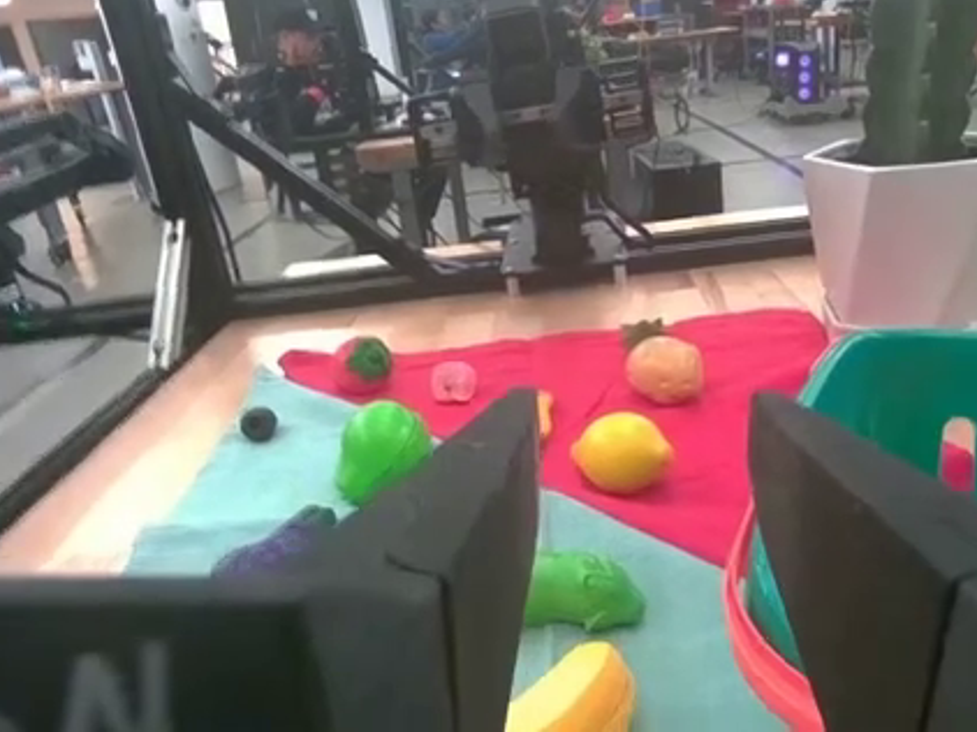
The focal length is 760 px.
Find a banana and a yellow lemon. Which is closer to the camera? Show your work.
Banana: pixel (577, 698), depth ≈ 26.1 cm
Yellow lemon: pixel (619, 452), depth ≈ 40.4 cm
Depths: 26.1 < 40.4
Closer: banana
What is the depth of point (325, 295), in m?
0.778
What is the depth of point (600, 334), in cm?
62.2
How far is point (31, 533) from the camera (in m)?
0.444
